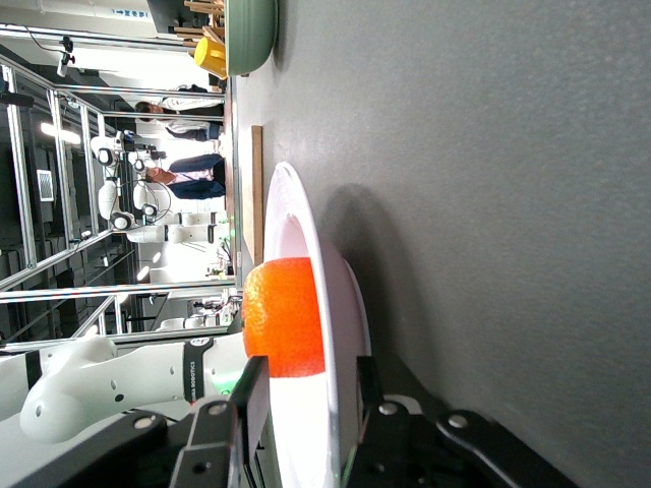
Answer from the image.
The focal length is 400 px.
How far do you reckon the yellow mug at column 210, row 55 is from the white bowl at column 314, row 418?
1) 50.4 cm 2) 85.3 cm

2) 85.3 cm

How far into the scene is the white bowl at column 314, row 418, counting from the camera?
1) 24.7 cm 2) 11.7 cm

1) 24.7 cm

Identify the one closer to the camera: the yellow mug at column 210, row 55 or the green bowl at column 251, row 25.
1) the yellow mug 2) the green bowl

2) the green bowl

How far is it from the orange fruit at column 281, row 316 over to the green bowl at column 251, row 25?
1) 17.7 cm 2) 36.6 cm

2) 36.6 cm

